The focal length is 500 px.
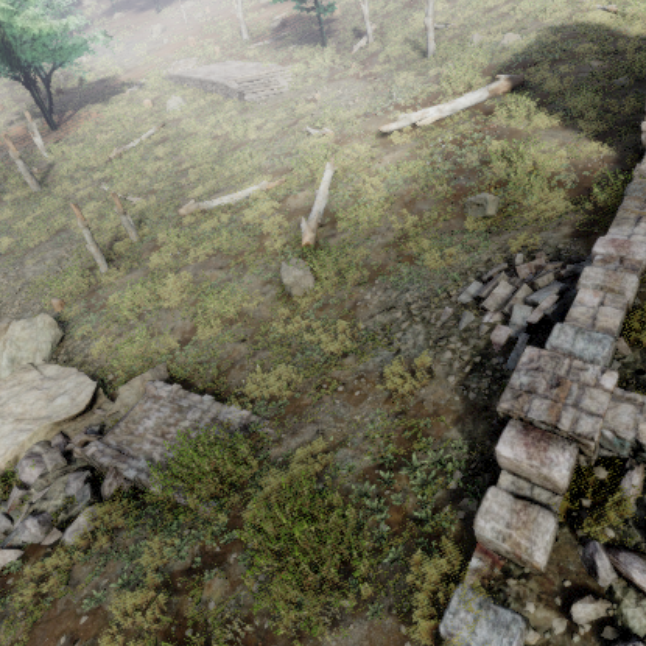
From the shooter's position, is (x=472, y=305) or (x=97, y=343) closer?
(x=472, y=305)

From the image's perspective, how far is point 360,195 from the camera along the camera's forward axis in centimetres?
1546

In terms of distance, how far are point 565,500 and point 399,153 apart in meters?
13.3

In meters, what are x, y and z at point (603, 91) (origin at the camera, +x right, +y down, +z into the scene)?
(9.21, -7.62, 15.16)

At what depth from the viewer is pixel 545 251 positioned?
35.1ft

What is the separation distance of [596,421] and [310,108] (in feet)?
70.8

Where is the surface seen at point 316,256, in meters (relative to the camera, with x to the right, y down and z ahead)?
(-0.11, -1.91, 14.00)

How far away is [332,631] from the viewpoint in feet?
21.3

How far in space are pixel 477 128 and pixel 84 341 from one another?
45.4 feet

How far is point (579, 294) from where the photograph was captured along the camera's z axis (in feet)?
26.0

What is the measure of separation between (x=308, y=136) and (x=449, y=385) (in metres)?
15.2

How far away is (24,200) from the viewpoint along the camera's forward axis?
27.0m

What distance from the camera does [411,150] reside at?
647 inches

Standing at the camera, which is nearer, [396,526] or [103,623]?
[396,526]

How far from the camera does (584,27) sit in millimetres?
18575

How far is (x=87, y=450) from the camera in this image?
10148mm

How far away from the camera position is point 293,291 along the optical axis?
13000mm

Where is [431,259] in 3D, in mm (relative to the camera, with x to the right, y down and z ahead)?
(2774, -1618, 12198)

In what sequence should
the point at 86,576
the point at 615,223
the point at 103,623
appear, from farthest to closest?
1. the point at 615,223
2. the point at 86,576
3. the point at 103,623

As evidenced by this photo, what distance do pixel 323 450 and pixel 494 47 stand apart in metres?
19.4

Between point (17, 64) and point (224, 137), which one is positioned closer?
point (224, 137)

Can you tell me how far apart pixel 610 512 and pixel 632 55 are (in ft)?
57.1

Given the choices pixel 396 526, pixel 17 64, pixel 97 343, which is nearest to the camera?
pixel 396 526
